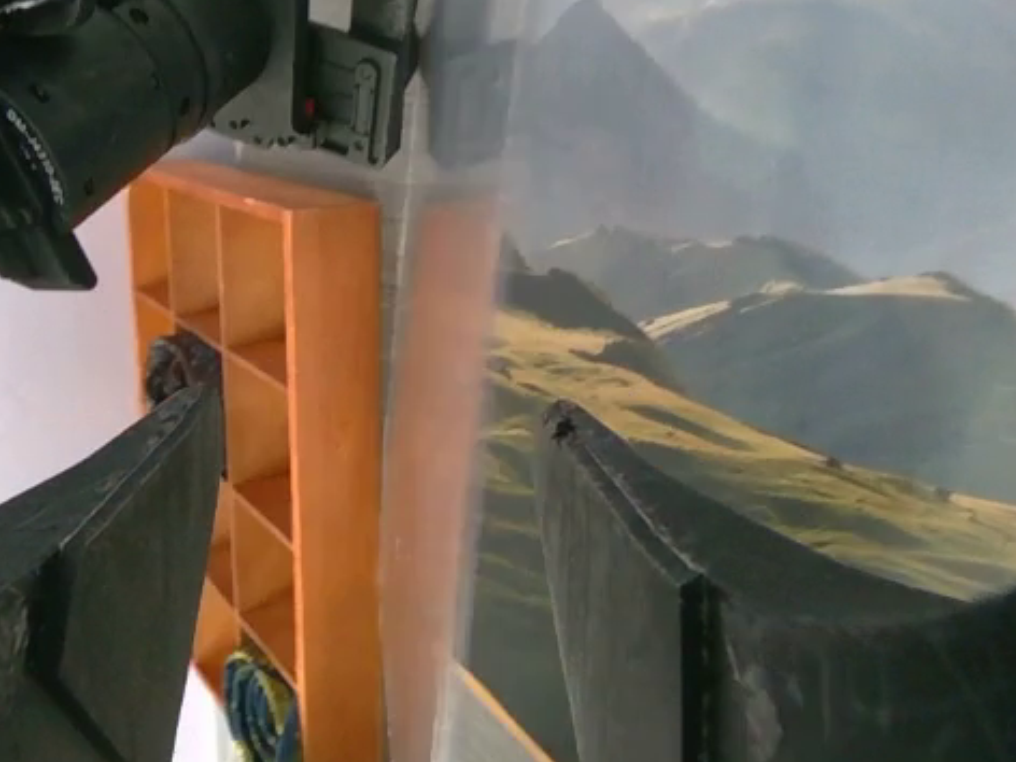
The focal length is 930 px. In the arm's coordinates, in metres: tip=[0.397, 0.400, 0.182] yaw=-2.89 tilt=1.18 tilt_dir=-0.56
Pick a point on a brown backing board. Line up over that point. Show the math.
Brown backing board: pixel (255, 248)
Where the gripper would land: (929, 330)
Gap right in the picture ≈ -0.339 m
Gap up in the picture ≈ -0.001 m
Picture right, in the arm's axes = (cos(yaw), sin(yaw)) = (cos(-2.89), sin(-2.89)) = (-0.969, -0.249)
Picture up, in the arm's axes = (-sin(yaw), cos(yaw)) = (0.249, -0.969)
Move = gap right × picture right + gap up × picture up = -0.339 × (-0.969, -0.249) + (-0.001) × (0.249, -0.969) = (0.328, 0.085) m
New position = tip + move = (0.397, 0.400) + (0.328, 0.085) = (0.725, 0.485) m
Distance to move = √(0.328² + 0.085²) = 0.339 m
Lined up already (within 0.02 m)? 0.339 ≥ 0.02, so no
